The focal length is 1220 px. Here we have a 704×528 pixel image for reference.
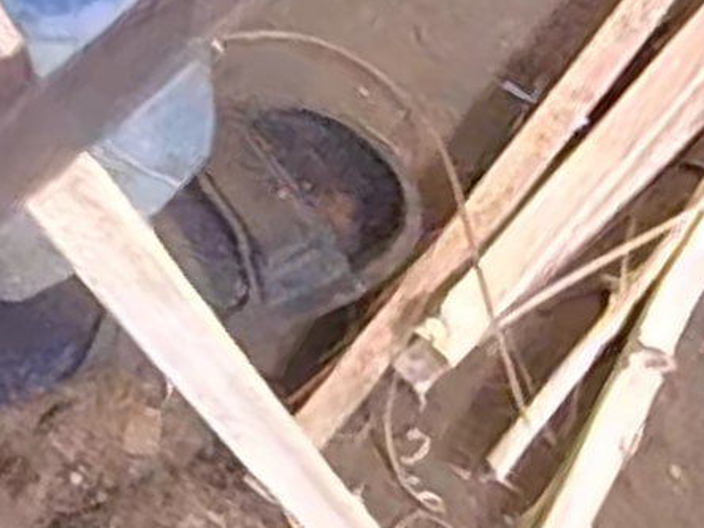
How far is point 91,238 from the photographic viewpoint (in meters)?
0.231

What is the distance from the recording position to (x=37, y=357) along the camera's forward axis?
466 mm

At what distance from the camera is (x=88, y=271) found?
0.241 meters

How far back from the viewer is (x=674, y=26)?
60.2 centimetres

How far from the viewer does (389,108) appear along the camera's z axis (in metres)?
0.588

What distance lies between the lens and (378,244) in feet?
1.752

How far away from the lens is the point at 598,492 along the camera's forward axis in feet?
1.721

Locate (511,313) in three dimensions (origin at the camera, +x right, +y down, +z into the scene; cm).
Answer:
(7.1, 2.1, 53.9)

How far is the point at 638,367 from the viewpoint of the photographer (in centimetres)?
53.5

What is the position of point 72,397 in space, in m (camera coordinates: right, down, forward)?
(-0.121, 0.057, 0.539)

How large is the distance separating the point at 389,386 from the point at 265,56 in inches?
6.95

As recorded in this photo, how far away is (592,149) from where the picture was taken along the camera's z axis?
576 mm

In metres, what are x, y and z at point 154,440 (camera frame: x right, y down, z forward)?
(-0.085, 0.076, 0.537)
